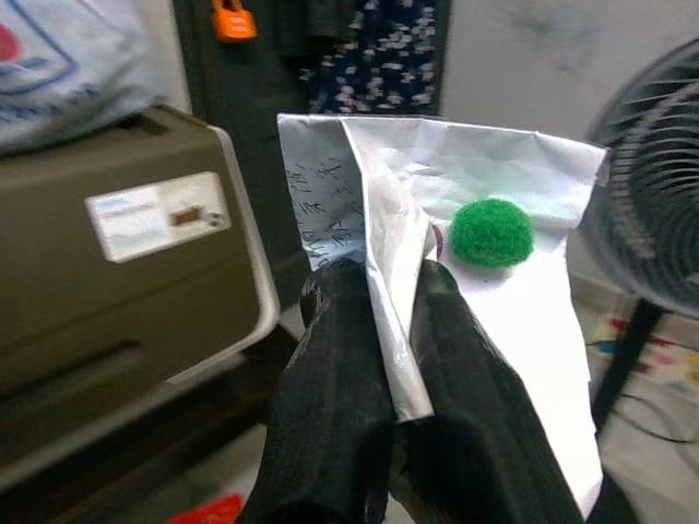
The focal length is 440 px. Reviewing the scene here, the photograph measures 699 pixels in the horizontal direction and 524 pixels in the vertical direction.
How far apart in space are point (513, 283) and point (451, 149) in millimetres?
43

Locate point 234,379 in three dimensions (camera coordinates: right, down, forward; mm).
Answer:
(-122, 129, 477)

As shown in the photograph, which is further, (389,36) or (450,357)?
(389,36)

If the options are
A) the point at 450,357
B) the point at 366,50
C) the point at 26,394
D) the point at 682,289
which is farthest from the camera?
the point at 366,50

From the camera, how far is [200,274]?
38.1 centimetres

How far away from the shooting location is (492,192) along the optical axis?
0.115 metres

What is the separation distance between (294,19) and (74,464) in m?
0.833

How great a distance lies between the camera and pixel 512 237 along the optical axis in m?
0.110

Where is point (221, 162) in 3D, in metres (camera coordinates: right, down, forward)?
(-0.108, -0.082, 0.377)

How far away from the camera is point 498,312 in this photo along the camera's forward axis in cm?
12.1

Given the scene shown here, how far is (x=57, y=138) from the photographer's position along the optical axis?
397mm

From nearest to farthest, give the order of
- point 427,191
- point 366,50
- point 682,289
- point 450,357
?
point 450,357
point 427,191
point 682,289
point 366,50

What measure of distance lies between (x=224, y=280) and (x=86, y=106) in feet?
0.652

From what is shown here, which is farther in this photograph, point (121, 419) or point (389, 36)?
point (389, 36)

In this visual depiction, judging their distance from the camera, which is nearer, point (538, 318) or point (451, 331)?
point (451, 331)

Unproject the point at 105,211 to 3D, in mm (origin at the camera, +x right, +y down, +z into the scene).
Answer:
(-179, -35, 327)

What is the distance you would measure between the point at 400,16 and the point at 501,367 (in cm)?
111.8

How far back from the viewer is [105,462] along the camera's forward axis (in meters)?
0.386

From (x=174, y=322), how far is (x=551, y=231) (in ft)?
1.084

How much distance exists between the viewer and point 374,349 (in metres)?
0.063

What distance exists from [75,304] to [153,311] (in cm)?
5.6

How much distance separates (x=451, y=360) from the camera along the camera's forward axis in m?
0.061

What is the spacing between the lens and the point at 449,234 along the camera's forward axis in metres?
0.117
